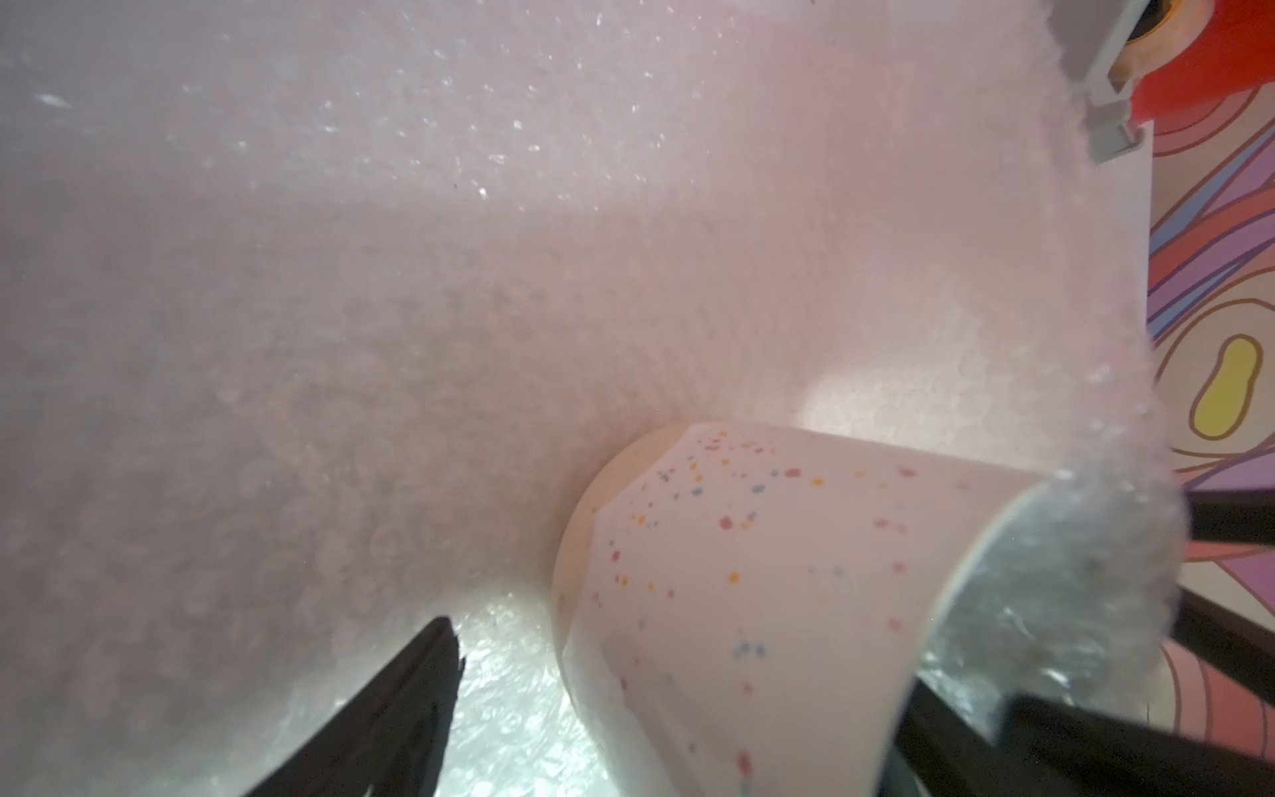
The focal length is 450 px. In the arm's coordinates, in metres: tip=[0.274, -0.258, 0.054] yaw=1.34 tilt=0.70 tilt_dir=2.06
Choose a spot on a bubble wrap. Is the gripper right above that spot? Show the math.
Bubble wrap: at (396, 247)
Spot straight below the gripper: (567, 578)
Gap right in the picture ≈ -0.042 m
Gap up in the picture ≈ 0.082 m
Picture right, in the arm's axes = (cos(yaw), sin(yaw)) = (cos(1.34), sin(1.34)) = (0.229, 0.973)
Picture up, in the arm's axes = (-sin(yaw), cos(yaw)) = (-0.973, 0.229)
Move = gap right * picture right + gap up * picture up = -0.042 * (0.229, 0.973) + 0.082 * (-0.973, 0.229) = (-0.089, -0.022) m
Target = tip + move = (0.274, -0.258) + (-0.089, -0.022) = (0.185, -0.280) m
Length of the move = sqrt((-0.089)^2 + (-0.022)^2) = 0.092 m
Lined up (within 0.02 m)? 0.092 >= 0.02, so no
